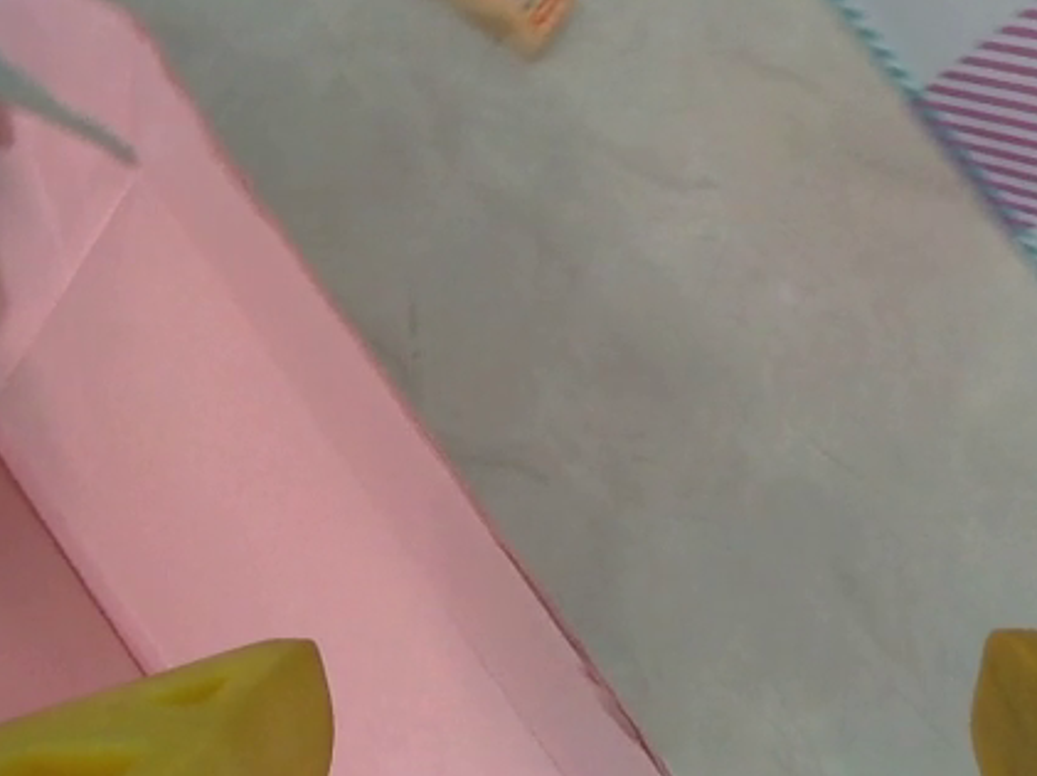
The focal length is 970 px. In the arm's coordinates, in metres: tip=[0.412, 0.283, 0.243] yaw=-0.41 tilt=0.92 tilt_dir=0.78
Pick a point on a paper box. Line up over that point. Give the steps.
Paper box: pixel (208, 464)
Going straight down, the gripper lands at: (316, 700)
Offset right in the image ~ -0.040 m
Offset up in the image ~ 0.048 m
Image right, in the arm's axes = (cos(yaw), sin(yaw)) = (cos(-0.41), sin(-0.41)) = (0.917, -0.399)
Image up, in the arm's axes = (-sin(yaw), cos(yaw)) = (0.399, 0.917)
Move = offset right * image right + offset up * image up = -0.040 * (0.917, -0.399) + 0.048 * (0.399, 0.917) = (-0.018, 0.060) m
Target = tip + move = (0.412, 0.283) + (-0.018, 0.060) = (0.394, 0.343) m
Distance to move = sqrt((-0.018)**2 + 0.060**2) = 0.063 m
Lined up before moving (within 0.02 m)? 0.063 >= 0.02, so no
